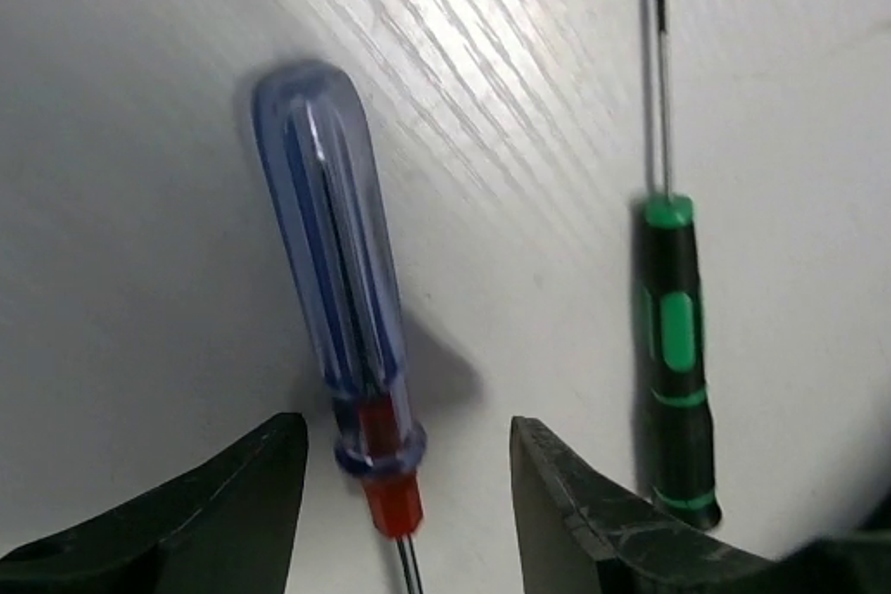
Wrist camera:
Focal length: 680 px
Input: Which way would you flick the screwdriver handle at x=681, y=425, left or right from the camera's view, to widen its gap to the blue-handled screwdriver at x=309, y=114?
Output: right
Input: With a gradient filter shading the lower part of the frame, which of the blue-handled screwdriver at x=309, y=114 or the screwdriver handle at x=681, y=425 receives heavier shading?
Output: the screwdriver handle
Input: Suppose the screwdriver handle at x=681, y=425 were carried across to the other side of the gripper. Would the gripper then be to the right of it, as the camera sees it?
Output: yes
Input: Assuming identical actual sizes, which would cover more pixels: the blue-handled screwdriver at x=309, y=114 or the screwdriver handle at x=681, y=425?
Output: the blue-handled screwdriver
